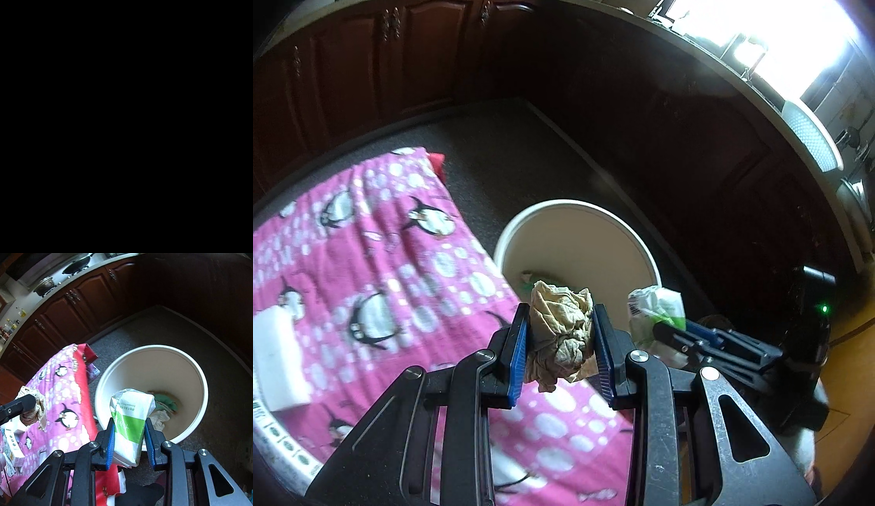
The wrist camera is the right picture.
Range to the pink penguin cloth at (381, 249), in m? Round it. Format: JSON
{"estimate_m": 0.17}
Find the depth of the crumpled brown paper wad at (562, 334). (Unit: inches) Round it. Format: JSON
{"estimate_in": 4}
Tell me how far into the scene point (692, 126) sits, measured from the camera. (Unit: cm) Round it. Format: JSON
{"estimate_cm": 69}
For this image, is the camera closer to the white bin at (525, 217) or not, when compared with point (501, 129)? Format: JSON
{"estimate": true}
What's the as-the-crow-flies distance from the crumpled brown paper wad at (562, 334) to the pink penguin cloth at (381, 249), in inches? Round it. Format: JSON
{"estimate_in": 7}
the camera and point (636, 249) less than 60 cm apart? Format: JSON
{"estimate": true}
